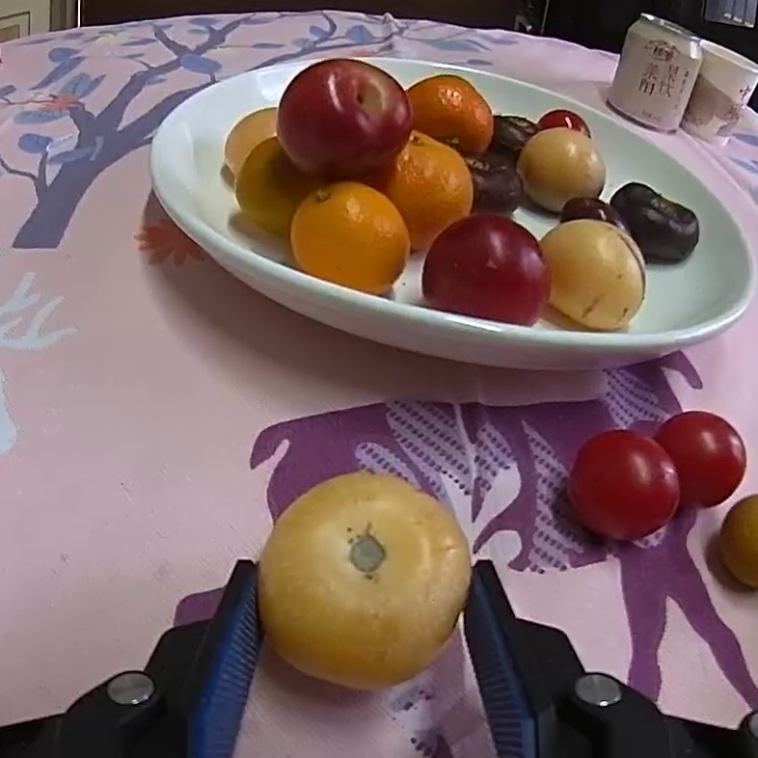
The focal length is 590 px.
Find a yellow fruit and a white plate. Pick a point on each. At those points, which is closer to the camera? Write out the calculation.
Yellow fruit: at (362, 564), depth ≈ 10.5 cm
White plate: at (694, 299), depth ≈ 20.4 cm
Comparison: 10.5 < 20.4
Closer: yellow fruit
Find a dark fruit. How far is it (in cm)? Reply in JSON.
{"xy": [662, 225], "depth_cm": 21.6}
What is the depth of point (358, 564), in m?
0.105
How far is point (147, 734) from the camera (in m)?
0.071
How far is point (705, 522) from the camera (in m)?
0.159
